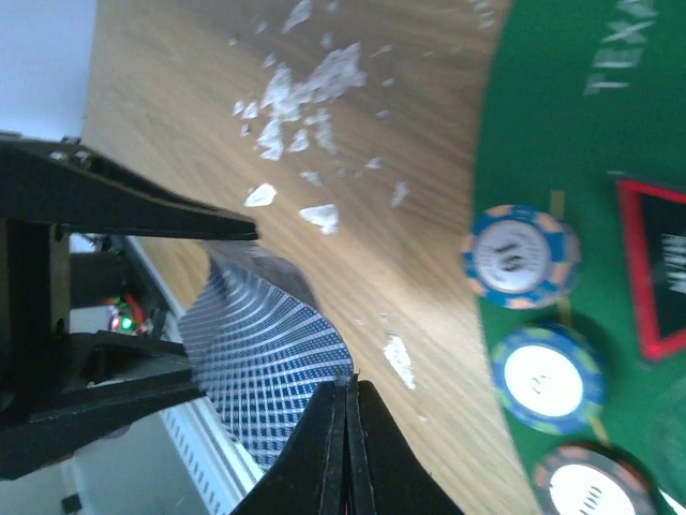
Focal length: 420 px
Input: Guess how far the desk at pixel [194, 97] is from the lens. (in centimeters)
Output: 36 cm.
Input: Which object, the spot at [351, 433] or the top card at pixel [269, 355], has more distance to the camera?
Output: The top card at pixel [269, 355].
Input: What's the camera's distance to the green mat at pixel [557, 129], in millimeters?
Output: 162 mm.
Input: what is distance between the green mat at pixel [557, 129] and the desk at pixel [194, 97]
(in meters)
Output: 0.31 m.
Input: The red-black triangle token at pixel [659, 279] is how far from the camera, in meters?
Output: 0.13 m.
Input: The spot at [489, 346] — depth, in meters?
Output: 0.19 m.
